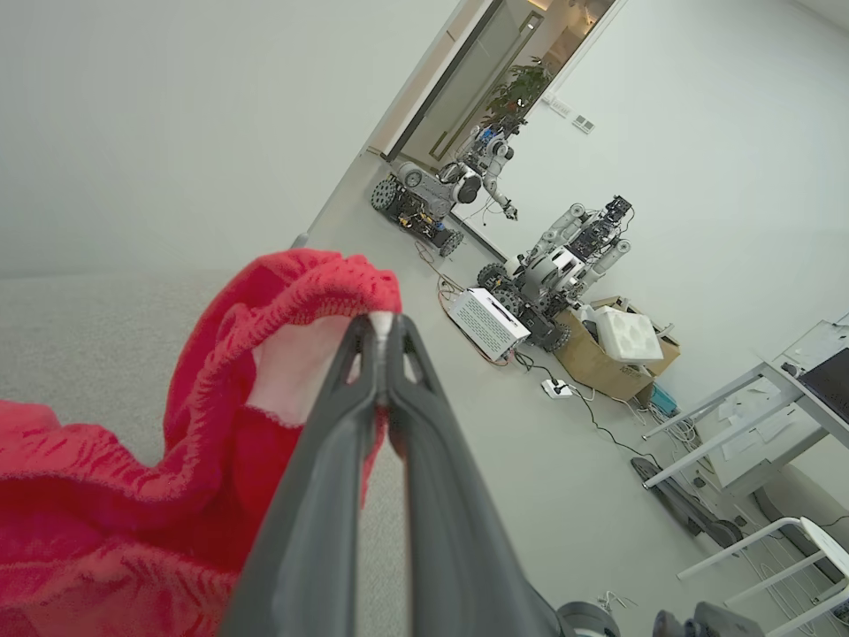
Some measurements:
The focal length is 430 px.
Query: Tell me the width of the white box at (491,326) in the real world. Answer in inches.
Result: 8.4 inches
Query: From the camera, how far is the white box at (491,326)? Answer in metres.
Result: 2.028 metres
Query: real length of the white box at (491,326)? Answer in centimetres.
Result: 34.0 centimetres
